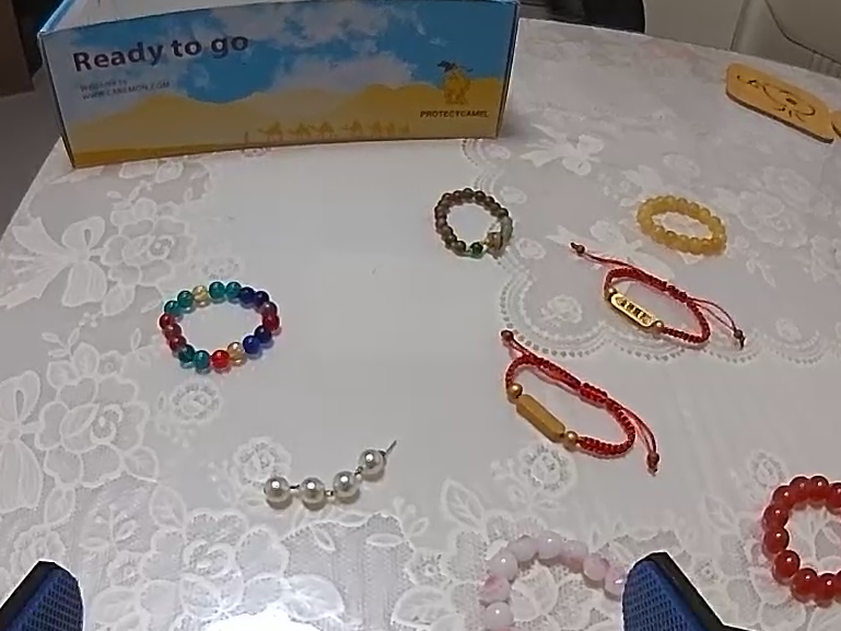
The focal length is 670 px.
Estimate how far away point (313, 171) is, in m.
0.468
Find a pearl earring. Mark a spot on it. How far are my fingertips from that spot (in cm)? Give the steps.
Where the fingertips would meet: pixel (348, 562), depth ≈ 13.1 cm
Pearl earring: pixel (371, 464), depth ≈ 30.7 cm
Forward = object depth - fingertip depth = 30.7 - 13.1 = 17.6 cm
Right of the fingertips ≈ 1.0 cm
Down from the fingertips ≈ 0.1 cm
Straight-line distance = √(forward² + right² + down²) = √(17.6² + 1.0² + 0.1²) = 17.6 cm
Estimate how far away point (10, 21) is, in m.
1.988
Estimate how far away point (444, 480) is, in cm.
30.8
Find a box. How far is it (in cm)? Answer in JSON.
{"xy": [316, 45], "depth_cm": 42.4}
